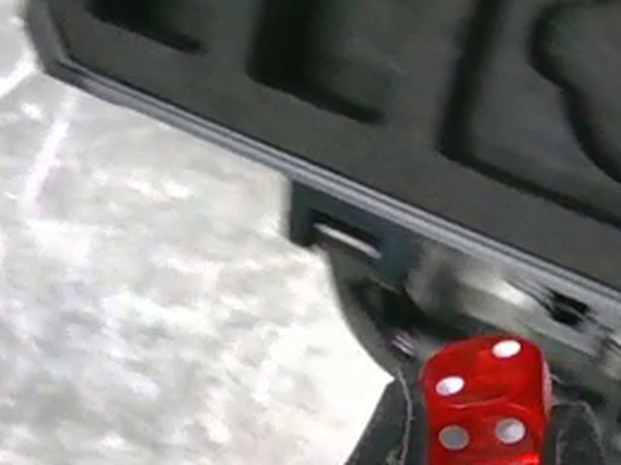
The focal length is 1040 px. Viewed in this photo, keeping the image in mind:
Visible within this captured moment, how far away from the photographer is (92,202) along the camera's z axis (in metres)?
0.363

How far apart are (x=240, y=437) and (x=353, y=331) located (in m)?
0.071

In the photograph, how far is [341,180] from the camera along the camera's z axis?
25.4 centimetres

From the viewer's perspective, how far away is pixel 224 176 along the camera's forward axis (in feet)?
1.099

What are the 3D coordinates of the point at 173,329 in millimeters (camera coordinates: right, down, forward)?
(-42, 32, 353)

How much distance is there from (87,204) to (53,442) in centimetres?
8.6

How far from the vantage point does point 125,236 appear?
358 mm

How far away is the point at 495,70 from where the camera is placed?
24.0 cm

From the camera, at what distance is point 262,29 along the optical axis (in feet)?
0.865

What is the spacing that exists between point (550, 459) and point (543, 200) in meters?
0.125

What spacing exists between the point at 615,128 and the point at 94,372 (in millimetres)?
209

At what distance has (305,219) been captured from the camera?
0.266 metres

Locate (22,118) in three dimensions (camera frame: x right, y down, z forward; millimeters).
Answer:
(-92, -37, 373)

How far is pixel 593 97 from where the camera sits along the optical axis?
0.778 ft

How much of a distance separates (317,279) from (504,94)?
0.341 ft

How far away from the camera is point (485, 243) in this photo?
0.236 metres

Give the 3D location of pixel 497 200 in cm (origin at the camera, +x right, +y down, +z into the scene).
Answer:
(4.2, -0.7, 23.3)

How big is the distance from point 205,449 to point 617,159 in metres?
0.180
